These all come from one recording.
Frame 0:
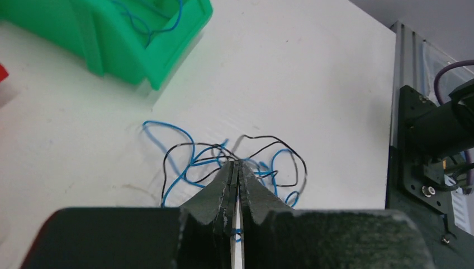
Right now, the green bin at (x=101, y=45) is 0.136 meters from the gripper tips.
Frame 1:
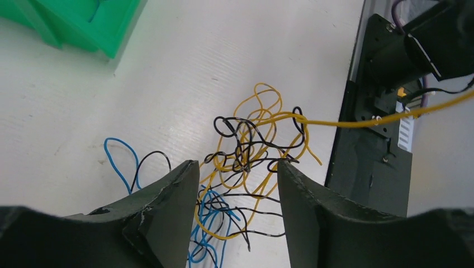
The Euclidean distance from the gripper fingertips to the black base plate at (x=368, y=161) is 0.244 meters.
